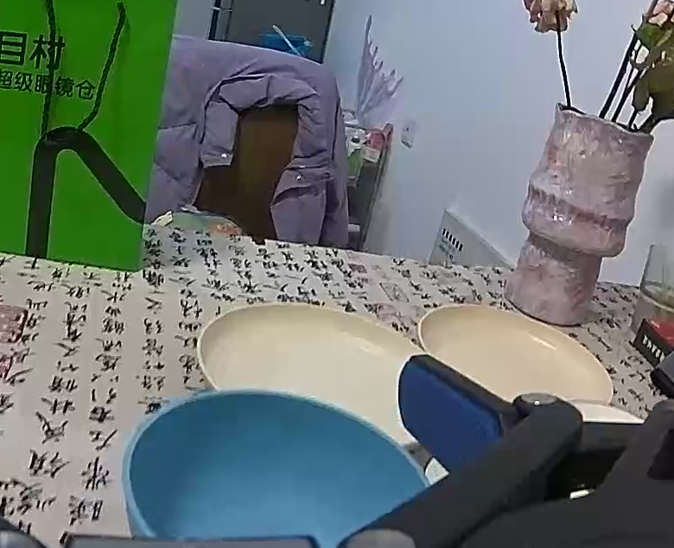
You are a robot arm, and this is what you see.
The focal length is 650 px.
Looking through the camera, point column 621, row 534 is about 0.07m away.
The distance separating point column 474, row 223 and point column 621, row 534 is roughly 1.66m.
The scene depth at point column 444, row 149 is 1.88m.
The real-world distance between point column 261, row 87 and point column 170, row 370 is approximately 0.90m.
In the depth comparison of point column 261, row 87 and point column 170, row 370, the closer one is point column 170, row 370.
In this image, the depth of point column 474, row 223 is roughly 1.68m.
